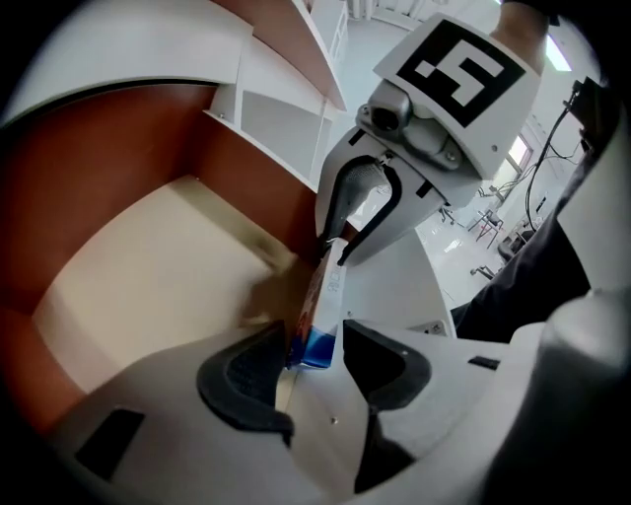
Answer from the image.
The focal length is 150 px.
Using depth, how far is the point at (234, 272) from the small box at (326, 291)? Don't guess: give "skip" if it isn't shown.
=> 3.8 in
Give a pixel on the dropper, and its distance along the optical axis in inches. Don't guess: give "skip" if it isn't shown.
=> skip
